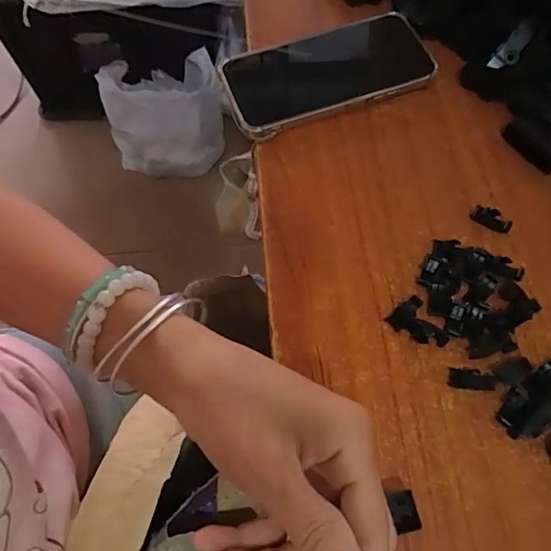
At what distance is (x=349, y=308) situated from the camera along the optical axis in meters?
0.318

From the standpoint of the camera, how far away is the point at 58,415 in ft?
1.263

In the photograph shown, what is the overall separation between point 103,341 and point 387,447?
0.562 feet

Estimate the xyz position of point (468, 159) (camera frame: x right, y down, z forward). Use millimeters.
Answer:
(146, -87, 359)

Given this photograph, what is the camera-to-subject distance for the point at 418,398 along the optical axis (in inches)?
11.62

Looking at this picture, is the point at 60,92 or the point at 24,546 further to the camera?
the point at 60,92

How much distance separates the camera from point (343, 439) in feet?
0.603

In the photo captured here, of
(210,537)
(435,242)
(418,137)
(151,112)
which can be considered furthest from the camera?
(151,112)

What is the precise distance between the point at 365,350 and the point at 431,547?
0.368 ft

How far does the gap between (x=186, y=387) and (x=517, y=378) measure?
0.211 metres

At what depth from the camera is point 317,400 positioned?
0.187 m

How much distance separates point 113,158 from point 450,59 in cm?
89.4

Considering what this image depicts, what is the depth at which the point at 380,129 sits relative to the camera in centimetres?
36.9

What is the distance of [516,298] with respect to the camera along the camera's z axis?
30.9 centimetres

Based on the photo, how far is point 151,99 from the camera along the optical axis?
0.943 m

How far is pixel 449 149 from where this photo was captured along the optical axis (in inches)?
14.29

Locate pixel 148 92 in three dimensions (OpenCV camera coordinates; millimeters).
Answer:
(-244, -353, 940)

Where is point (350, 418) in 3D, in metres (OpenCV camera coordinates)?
(0.029, 0.055, 0.187)

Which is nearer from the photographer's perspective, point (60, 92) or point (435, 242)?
point (435, 242)

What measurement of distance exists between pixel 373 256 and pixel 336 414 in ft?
0.544

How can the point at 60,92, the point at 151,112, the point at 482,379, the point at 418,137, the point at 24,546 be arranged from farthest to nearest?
the point at 60,92 > the point at 151,112 > the point at 418,137 > the point at 482,379 > the point at 24,546

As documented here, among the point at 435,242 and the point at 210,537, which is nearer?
the point at 210,537

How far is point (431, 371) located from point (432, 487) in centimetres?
6.6
